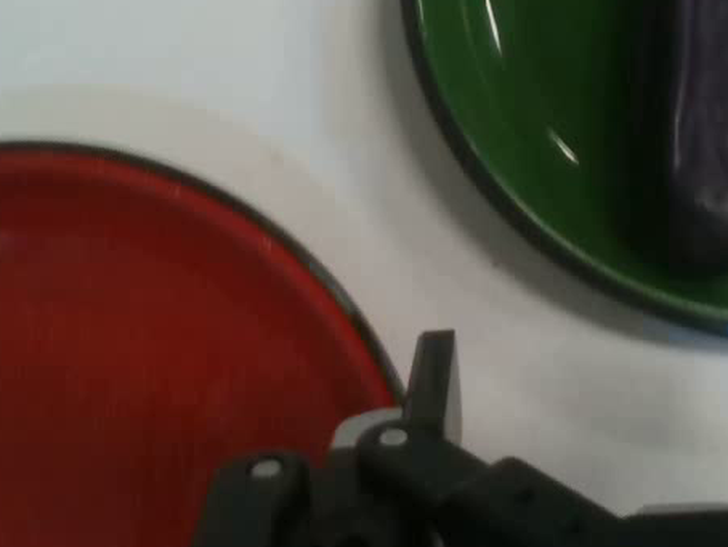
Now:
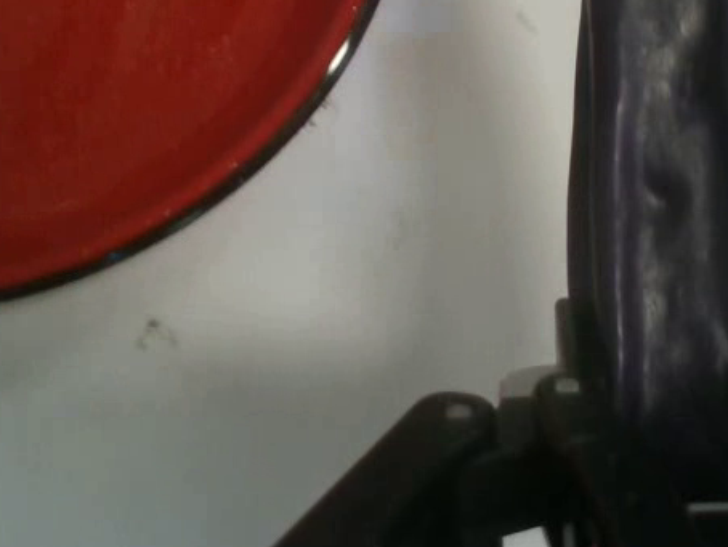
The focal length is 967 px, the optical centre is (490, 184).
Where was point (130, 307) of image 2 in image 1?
out of view
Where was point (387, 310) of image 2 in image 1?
out of view
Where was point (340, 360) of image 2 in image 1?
out of view
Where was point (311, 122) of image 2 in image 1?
out of view
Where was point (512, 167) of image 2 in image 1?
out of view
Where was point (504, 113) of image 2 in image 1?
out of view
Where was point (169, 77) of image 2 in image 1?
out of view
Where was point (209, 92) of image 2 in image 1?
out of view
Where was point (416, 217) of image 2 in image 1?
out of view
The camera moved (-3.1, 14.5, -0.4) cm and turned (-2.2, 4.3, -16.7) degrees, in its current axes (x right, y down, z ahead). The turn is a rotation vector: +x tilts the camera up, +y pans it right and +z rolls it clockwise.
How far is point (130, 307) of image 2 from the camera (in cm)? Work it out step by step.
Match in image 1: out of view, so can't triangulate
Depth ~ 26.7 cm
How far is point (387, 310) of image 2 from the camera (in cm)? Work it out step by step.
Match in image 1: out of view, so can't triangulate
Depth ~ 27.4 cm
